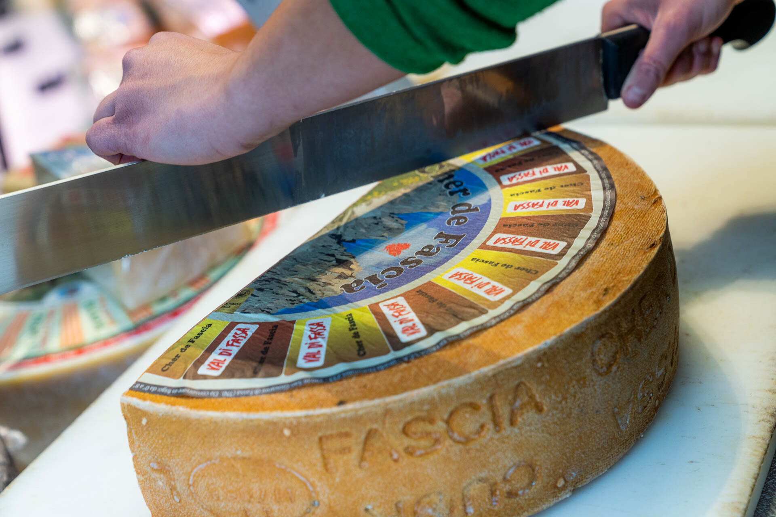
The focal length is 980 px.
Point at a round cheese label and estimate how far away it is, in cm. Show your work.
Pixel: (403, 271)
Edges: (132, 387), (605, 174)
Size in pixels = sqrt((605 - 132)**2 + (387 - 174)**2) = 519 px
Physical size ~ 27.0 cm
Distance = focal length * physical size / size in pixels = 980 * 27.0 / 519 = 51.0 cm
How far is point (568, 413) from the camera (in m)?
0.442
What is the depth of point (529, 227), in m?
0.528
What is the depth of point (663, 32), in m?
0.601
